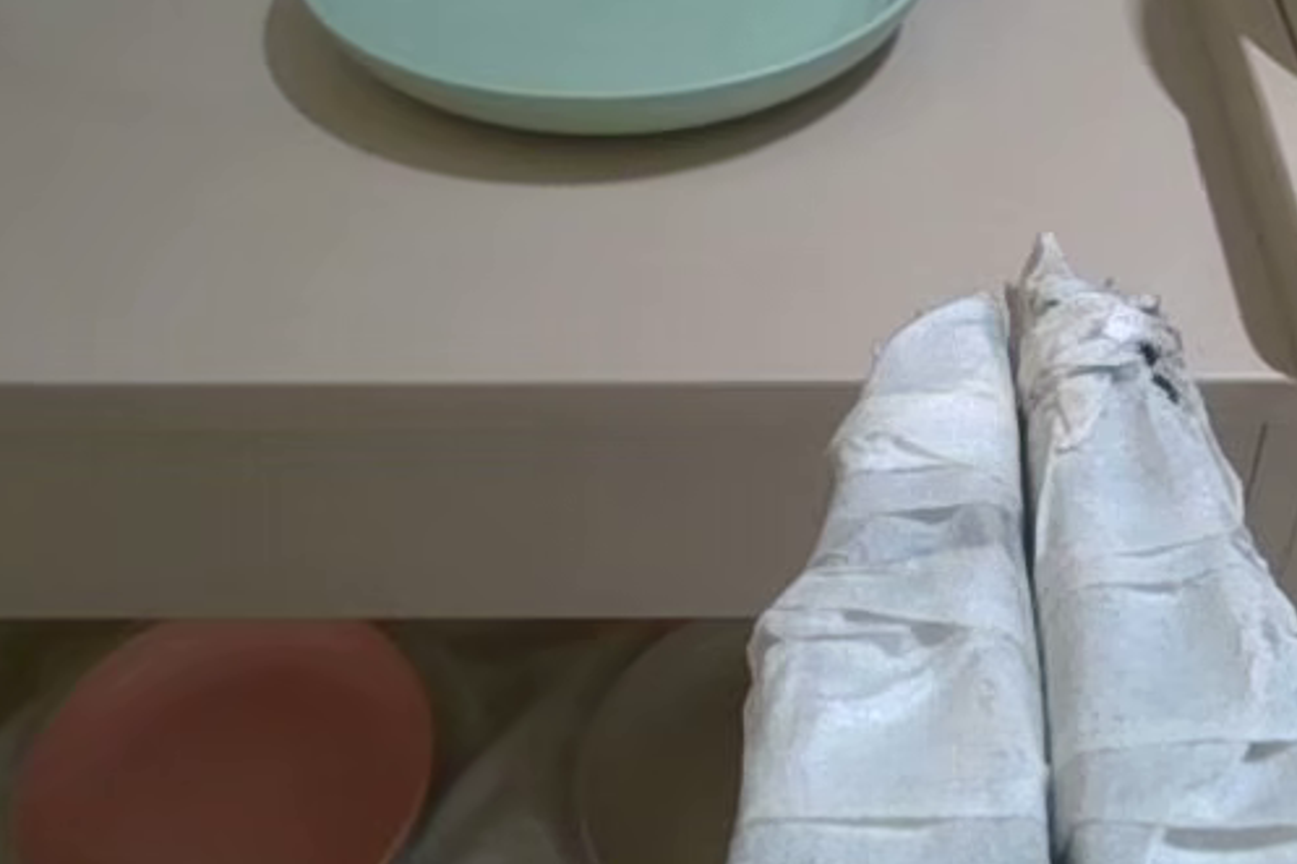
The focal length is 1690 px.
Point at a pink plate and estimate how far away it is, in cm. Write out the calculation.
Location: (225, 794)
Edge pixels: (14, 796), (429, 796)
Apparent span = 429 - 14 = 415 px
Real span ≈ 19.5 cm
Distance from the camera = focal length × real span / apparent span = 1690 × 19.5 / 415 = 79.4 cm
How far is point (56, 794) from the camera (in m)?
0.783
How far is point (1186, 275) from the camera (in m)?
0.437
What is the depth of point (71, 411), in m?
0.403
